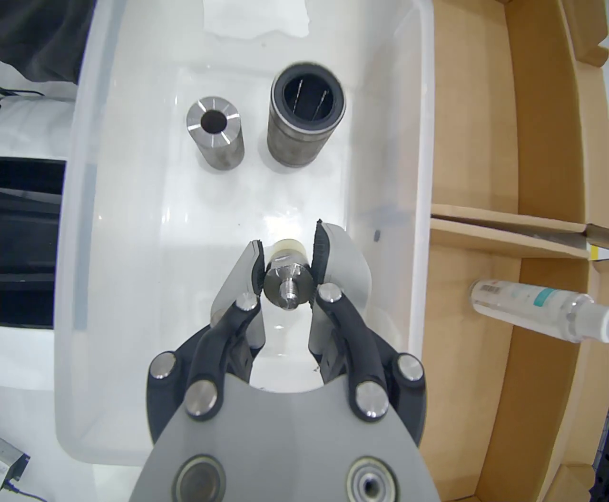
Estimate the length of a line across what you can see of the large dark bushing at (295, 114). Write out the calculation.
Physical span ≈ 4.9 cm
Edge pixels: (269, 112), (341, 118)
Span in the image = √((341 − 269)² + (118 − 112)²) = 72 px
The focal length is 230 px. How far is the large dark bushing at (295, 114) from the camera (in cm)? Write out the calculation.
Depth = focal length × physical span / span in the image = 230 × 4.9 / 72 = 15.7 cm
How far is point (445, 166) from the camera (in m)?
0.241
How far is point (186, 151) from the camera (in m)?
0.205
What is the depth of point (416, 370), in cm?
6.9
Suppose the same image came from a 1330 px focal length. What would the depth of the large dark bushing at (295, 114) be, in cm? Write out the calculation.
Depth = focal length × physical span / span in the image = 1330 × 4.9 / 72 = 90.5 cm
